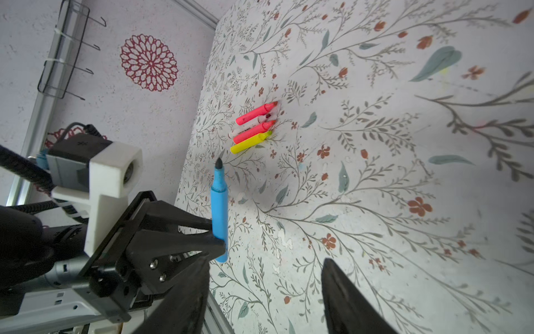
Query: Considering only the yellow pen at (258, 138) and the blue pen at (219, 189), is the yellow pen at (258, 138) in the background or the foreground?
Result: the background
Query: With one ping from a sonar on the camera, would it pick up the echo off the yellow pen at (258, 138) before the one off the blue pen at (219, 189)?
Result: no
